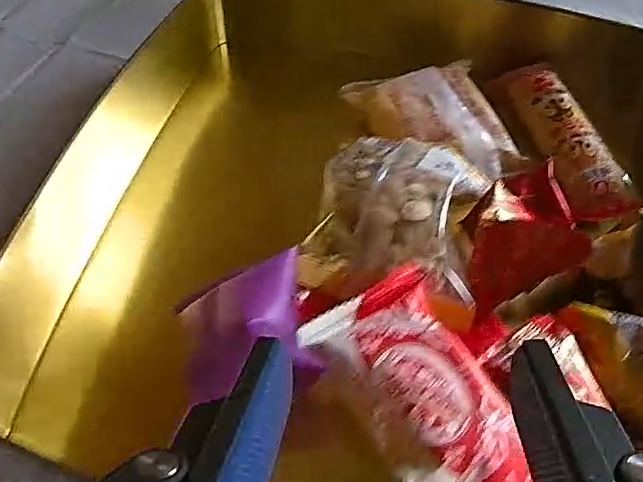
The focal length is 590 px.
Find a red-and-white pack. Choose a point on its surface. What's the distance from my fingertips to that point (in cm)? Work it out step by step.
Where the fingertips would meet: pixel (395, 352), depth ≈ 13.1 cm
Red-and-white pack: pixel (442, 426), depth ≈ 16.5 cm
Ahead = object depth - fingertip depth = 16.5 - 13.1 = 3.4 cm
Right of the fingertips ≈ 1.4 cm
Down from the fingertips ≈ 3.2 cm
Total distance = √(ahead² + right² + down²) = √(3.4² + 1.4² + 3.2²) = 4.9 cm
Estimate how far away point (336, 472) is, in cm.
19.2
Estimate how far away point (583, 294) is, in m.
0.226
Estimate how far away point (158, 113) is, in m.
0.286
